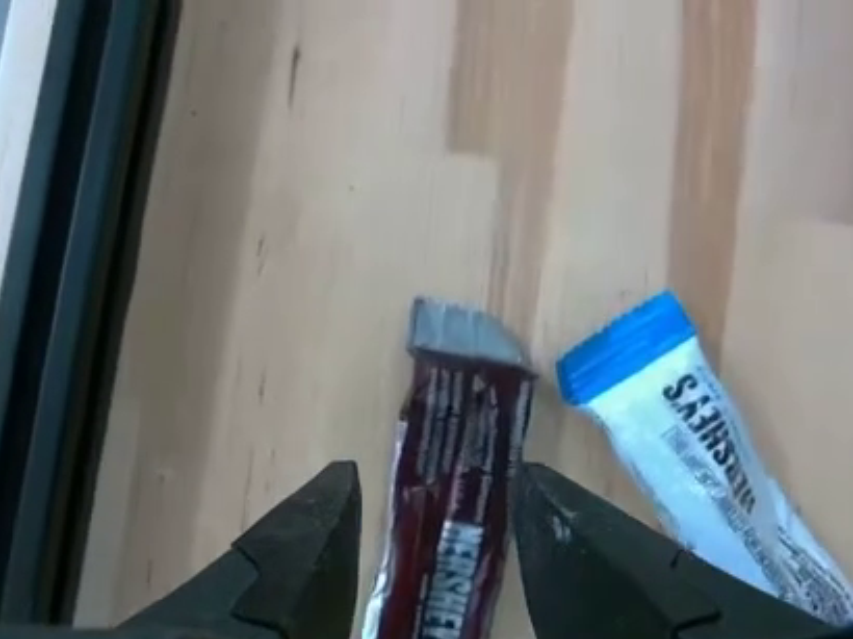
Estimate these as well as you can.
the blue-and-white candy bar @ (712, 469) L-R distance from jaws (millimeters; count right as positive): 55
wrist-cam gripper alignment to the dark brown candy bar @ (446, 529) (millimeters; positive means right and down): (3, 22)
the dark brown candy bar @ (446, 529) forward offset from the fingertips along the gripper's pointing direction (millimeters): 26
